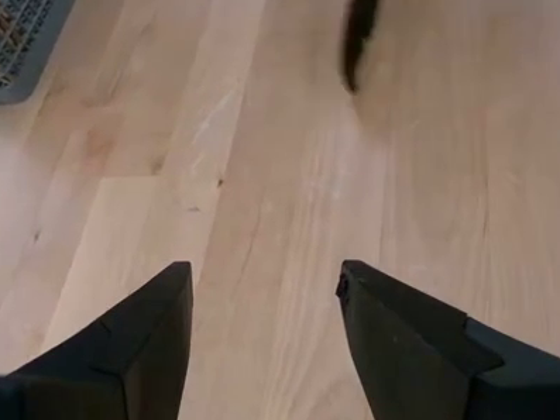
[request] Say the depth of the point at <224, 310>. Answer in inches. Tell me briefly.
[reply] The point at <224, 310> is at a depth of 9.4 inches.
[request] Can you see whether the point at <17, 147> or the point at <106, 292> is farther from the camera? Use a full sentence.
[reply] Between the point at <17, 147> and the point at <106, 292>, the one lying at greater depth is the point at <17, 147>.
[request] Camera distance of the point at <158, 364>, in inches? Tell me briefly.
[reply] The point at <158, 364> is at a depth of 2.9 inches.
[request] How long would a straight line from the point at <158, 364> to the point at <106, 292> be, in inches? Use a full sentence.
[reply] From the point at <158, 364> to the point at <106, 292> it is 8.2 inches.
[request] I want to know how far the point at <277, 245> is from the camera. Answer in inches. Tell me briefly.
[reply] The depth at the point at <277, 245> is 9.7 inches.
